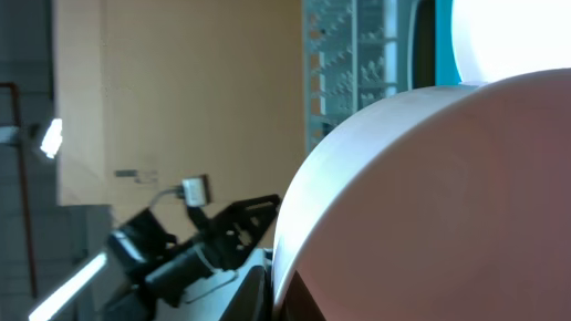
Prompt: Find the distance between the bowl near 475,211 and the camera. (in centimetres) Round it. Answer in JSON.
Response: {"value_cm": 13}

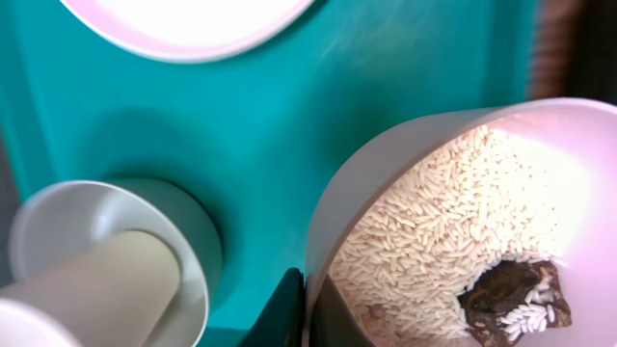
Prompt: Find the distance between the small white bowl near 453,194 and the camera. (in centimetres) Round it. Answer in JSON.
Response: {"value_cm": 12}

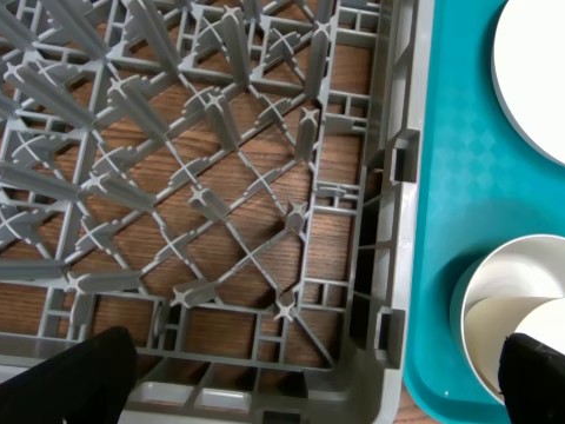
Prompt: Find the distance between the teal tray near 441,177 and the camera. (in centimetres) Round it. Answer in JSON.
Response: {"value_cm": 30}

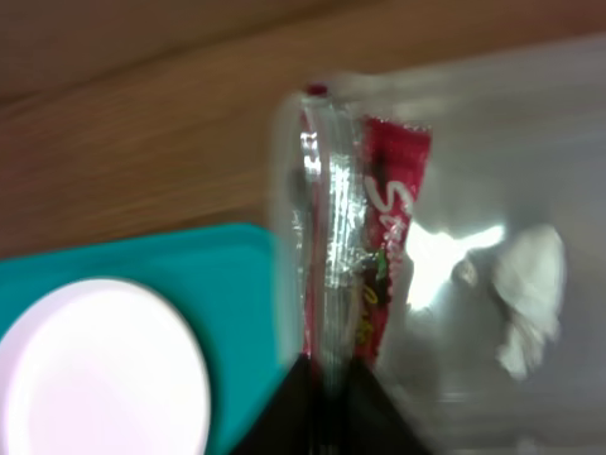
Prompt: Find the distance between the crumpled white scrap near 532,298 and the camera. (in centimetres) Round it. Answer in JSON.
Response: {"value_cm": 23}

